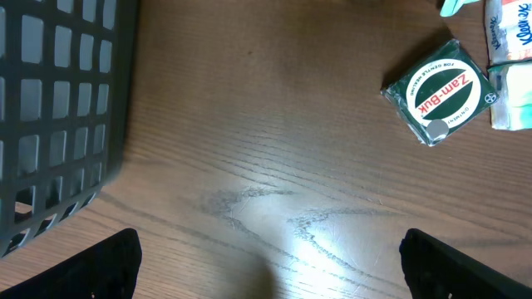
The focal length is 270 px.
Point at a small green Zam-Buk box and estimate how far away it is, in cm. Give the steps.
Location: (444, 92)
Edge pixels: (418, 64), (463, 124)
Span in the image = √((463 - 418)² + (124 - 64)²) = 75 px
Physical span ≈ 6.1 cm
Distance = focal length × physical span / span in the image = 270 × 6.1 / 75 = 22.0 cm
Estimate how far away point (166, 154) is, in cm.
29.3
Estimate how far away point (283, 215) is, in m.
0.28
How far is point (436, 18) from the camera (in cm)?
22.8
